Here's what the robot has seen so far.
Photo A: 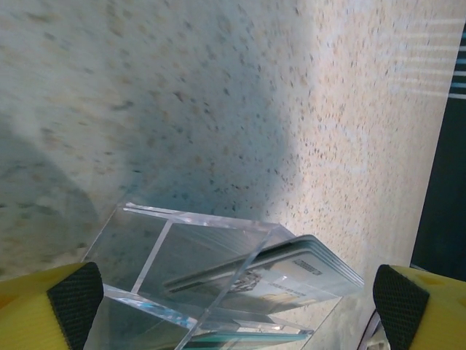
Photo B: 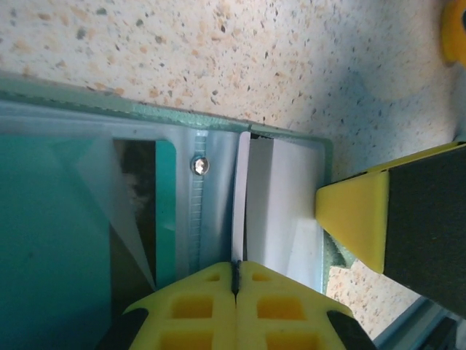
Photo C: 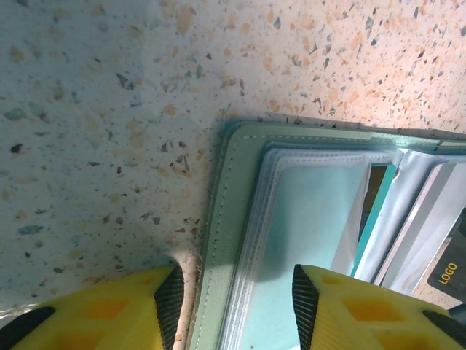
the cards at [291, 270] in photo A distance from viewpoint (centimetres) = 9
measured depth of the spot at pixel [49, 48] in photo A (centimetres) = 8
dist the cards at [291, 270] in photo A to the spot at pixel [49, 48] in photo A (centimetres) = 10
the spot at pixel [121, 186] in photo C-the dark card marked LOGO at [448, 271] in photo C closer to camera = spot at pixel [121, 186] in photo C
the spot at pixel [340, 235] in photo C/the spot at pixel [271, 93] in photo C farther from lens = spot at pixel [340, 235] in photo C
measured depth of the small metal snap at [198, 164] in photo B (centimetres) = 9
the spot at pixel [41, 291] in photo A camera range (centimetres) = 7
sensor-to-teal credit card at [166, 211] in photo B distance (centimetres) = 8
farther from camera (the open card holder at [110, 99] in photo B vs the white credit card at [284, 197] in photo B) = white credit card
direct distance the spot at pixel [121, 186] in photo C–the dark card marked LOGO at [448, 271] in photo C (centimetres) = 20
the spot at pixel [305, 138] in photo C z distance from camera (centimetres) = 9
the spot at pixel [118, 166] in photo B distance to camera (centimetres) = 7
